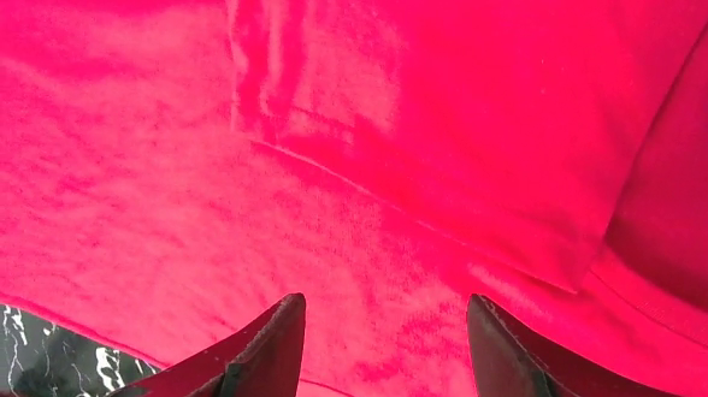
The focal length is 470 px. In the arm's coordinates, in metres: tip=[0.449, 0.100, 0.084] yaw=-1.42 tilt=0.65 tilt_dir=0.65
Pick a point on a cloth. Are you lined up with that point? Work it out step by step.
Cloth: at (391, 135)
Going straight down, the gripper lands at: (441, 240)
Offset right in the image ~ -0.022 m
Offset up in the image ~ 0.047 m
Image right, in the arm's axes = (cos(yaw), sin(yaw)) = (cos(-1.42), sin(-1.42)) = (0.150, -0.989)
Image up, in the arm's axes = (-sin(yaw), cos(yaw)) = (0.989, 0.150)
Move = offset right * image right + offset up * image up = -0.022 * (0.150, -0.989) + 0.047 * (0.989, 0.150) = (0.043, 0.029) m
Target = tip + move = (0.449, 0.100) + (0.043, 0.029) = (0.492, 0.129) m
Distance to move = sqrt(0.043**2 + 0.029**2) = 0.052 m
Lined up (within 0.02 m)? 0.052 >= 0.02, so no
